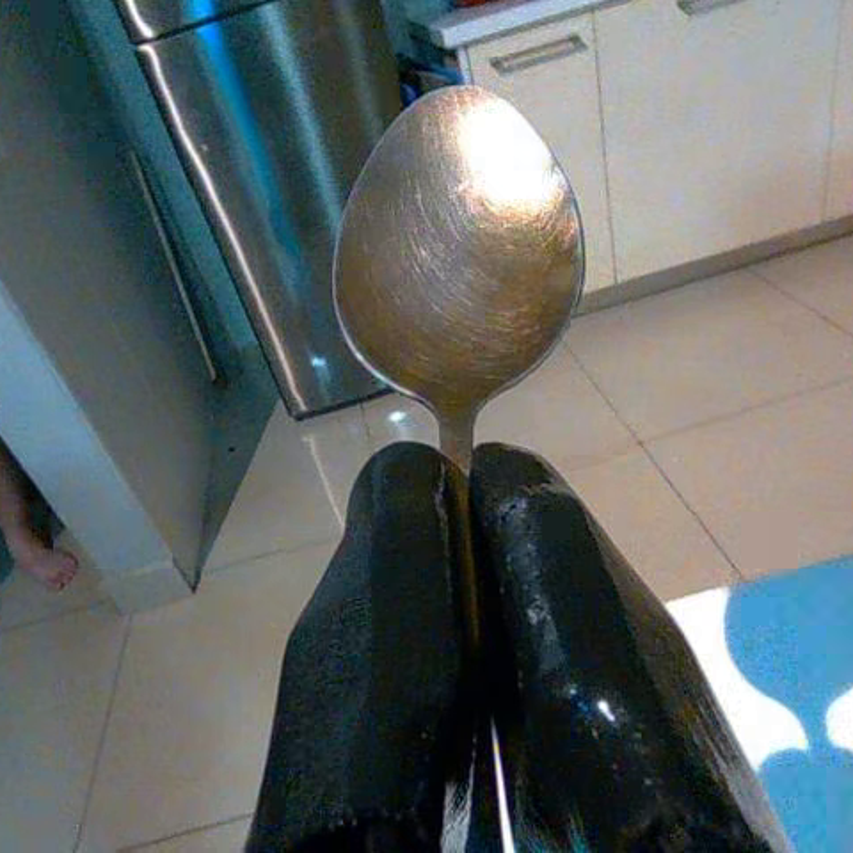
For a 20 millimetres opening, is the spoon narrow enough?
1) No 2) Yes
1
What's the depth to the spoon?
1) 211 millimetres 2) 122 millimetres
2
